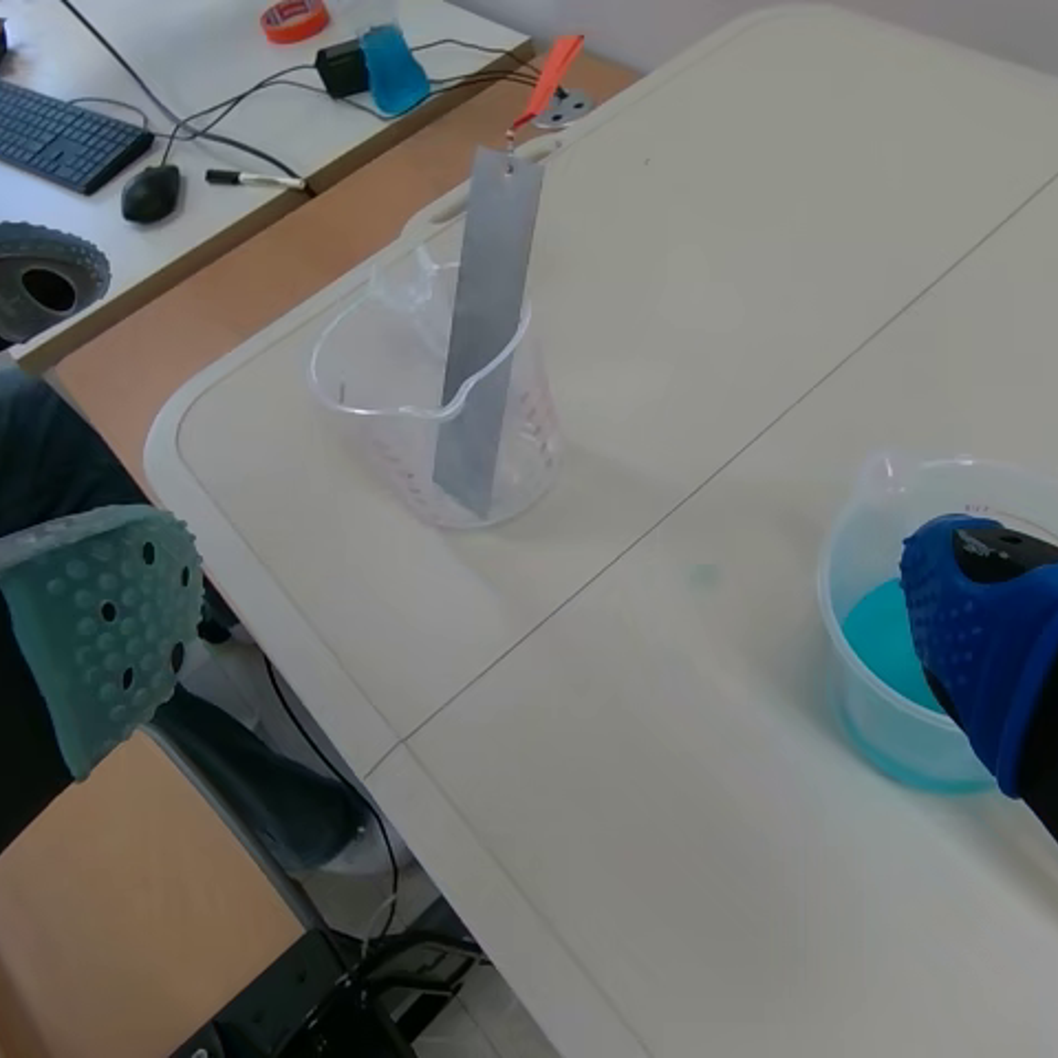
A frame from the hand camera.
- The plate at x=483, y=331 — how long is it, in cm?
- 14.2 cm.
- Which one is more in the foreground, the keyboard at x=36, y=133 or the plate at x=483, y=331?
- The plate.
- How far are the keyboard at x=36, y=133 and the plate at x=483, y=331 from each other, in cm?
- 112.1 cm.
